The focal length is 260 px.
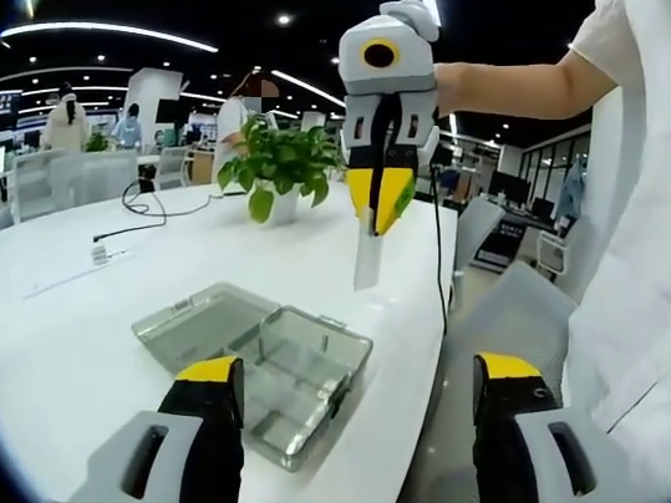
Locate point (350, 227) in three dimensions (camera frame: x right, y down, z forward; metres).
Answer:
(0.049, -0.080, 0.857)

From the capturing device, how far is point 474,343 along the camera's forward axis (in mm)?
283

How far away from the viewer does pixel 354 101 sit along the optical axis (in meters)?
0.205

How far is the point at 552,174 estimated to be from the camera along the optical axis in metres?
3.625

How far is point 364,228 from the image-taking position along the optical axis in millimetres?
174

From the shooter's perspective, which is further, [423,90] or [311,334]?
[311,334]

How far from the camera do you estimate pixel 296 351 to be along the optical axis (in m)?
0.298

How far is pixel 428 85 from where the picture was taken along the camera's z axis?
0.173m

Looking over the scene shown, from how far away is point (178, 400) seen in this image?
6.9cm

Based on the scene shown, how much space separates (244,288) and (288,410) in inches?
9.49

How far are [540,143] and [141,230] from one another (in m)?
6.873

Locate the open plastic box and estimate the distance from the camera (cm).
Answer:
(326, 329), 29.1 cm

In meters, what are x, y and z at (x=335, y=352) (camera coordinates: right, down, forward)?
(-0.001, 0.119, 0.291)

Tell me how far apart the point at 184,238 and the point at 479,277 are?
271.9 centimetres

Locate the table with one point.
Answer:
(75, 320)

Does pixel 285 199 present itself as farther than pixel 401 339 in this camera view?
Yes

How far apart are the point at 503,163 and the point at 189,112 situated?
6532 mm

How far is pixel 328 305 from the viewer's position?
0.408 meters

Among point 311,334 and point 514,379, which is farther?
point 311,334
